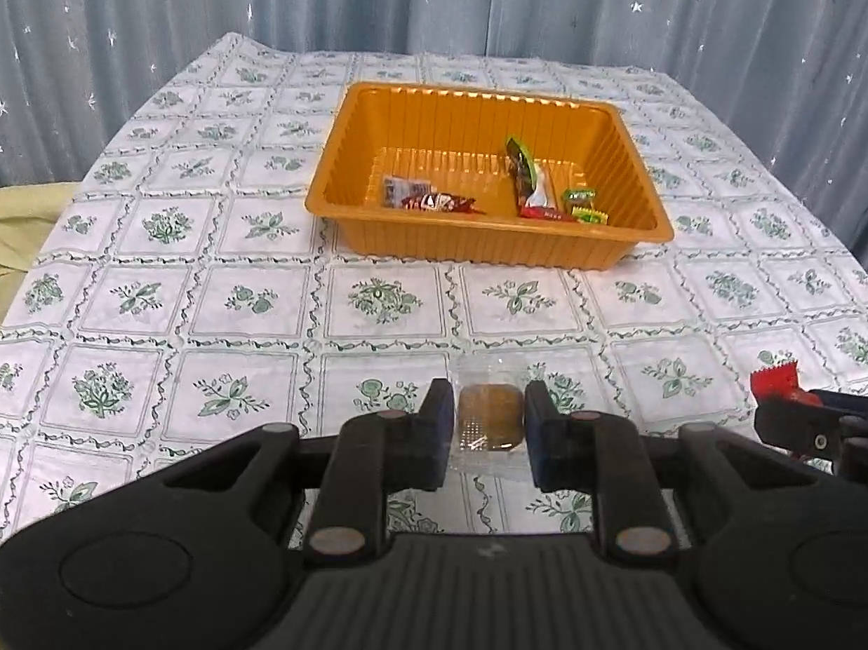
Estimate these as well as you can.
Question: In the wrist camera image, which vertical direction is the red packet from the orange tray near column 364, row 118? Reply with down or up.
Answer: down

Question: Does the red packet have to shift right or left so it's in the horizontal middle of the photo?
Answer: left

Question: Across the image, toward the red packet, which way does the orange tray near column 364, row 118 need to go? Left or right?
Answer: right

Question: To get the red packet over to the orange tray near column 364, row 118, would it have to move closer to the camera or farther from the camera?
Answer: farther

